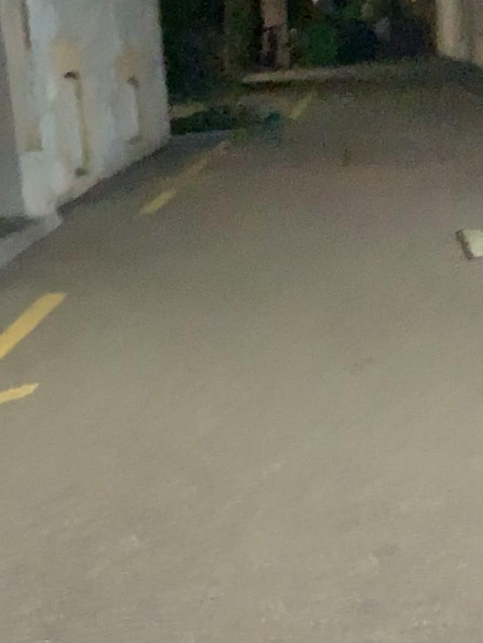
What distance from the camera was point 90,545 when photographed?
3741 mm

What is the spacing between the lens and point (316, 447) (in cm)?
448

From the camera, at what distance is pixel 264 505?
3981 mm

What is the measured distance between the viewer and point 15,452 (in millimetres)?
4553
